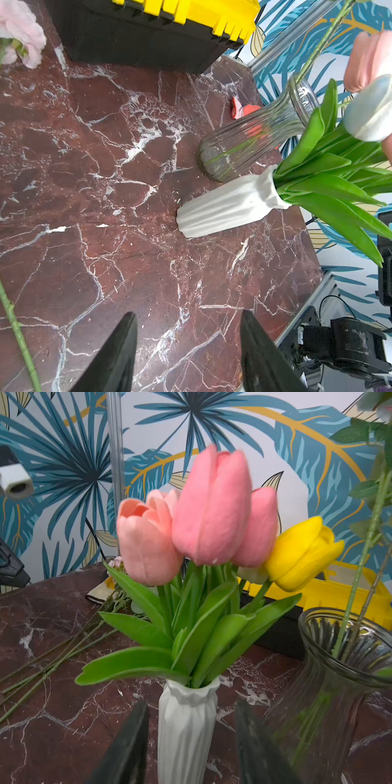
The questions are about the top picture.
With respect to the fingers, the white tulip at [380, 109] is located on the right.
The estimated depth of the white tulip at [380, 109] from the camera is 14.1 cm.
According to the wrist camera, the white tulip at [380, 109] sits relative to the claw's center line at 7.1 cm up.
